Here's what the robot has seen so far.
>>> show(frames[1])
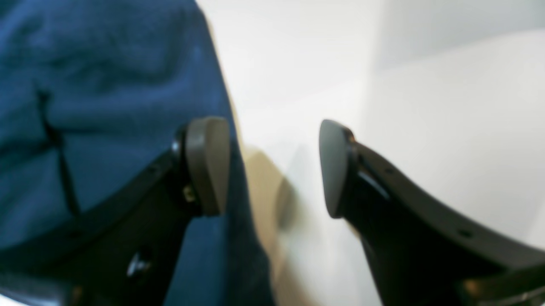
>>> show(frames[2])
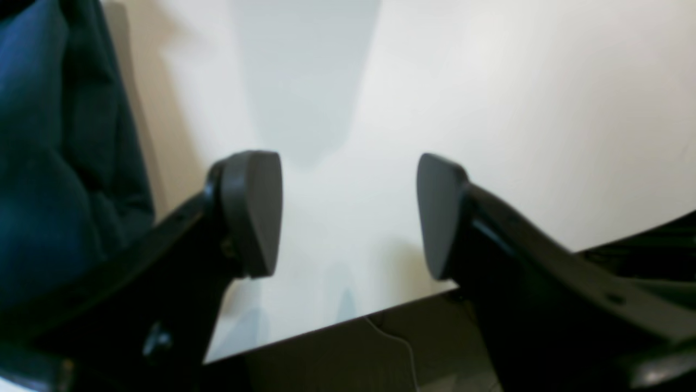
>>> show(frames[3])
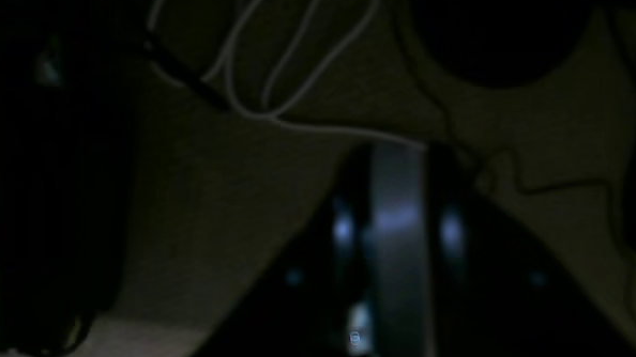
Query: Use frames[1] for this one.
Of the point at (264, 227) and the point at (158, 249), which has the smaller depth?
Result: The point at (158, 249).
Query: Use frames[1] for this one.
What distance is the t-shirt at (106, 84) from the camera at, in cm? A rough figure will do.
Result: Approx. 13 cm.
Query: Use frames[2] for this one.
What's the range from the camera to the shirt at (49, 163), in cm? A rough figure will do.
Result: Approx. 14 cm.
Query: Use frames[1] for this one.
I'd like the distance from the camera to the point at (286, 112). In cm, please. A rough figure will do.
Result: Approx. 14 cm.
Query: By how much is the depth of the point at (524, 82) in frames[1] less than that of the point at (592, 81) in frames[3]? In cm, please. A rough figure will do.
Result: 39 cm.
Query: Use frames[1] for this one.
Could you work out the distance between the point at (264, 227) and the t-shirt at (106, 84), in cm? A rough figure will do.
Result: Approx. 12 cm.
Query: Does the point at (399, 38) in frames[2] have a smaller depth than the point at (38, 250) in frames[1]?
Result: No.
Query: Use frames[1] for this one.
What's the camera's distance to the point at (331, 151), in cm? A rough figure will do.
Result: Approx. 10 cm.
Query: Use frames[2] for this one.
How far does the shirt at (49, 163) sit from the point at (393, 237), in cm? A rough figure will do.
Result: Approx. 19 cm.
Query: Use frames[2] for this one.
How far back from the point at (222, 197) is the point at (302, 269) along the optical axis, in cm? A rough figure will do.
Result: Approx. 11 cm.
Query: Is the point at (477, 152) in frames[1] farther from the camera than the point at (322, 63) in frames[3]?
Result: No.
